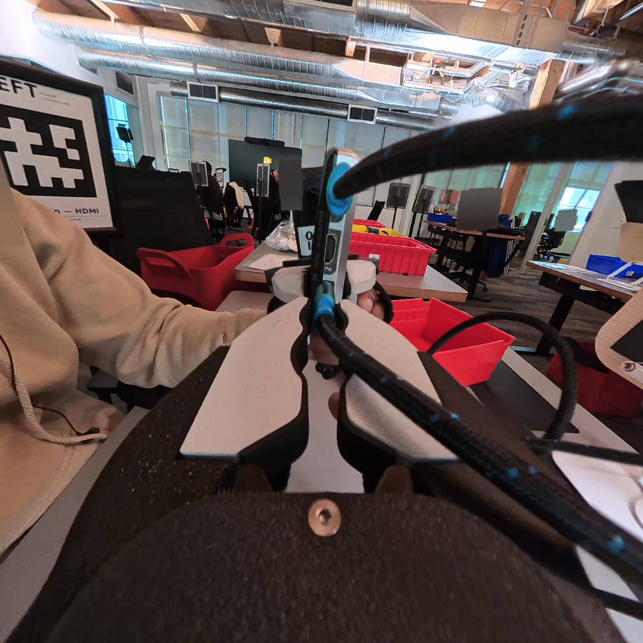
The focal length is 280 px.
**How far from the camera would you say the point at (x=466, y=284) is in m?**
3.96

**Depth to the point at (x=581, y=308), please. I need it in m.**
3.70

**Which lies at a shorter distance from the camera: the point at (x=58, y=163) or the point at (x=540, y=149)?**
point at (x=540, y=149)

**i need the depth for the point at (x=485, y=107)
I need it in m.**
4.62

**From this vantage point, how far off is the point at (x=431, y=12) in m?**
2.78

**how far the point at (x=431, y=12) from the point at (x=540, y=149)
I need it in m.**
4.23

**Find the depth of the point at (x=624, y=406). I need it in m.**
1.61

